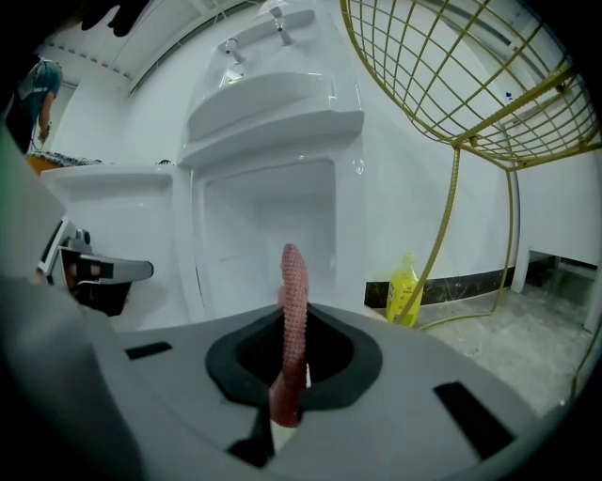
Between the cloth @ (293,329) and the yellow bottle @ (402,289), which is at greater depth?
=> The yellow bottle
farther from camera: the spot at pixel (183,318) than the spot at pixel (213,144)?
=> Yes
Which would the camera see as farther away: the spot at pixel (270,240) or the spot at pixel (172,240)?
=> The spot at pixel (270,240)
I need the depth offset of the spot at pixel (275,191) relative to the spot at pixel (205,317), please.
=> Approx. 10.2 centimeters
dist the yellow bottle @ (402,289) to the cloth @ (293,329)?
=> Approx. 33.1 centimeters
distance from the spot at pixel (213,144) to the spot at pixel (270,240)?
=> Approx. 26.5 centimeters
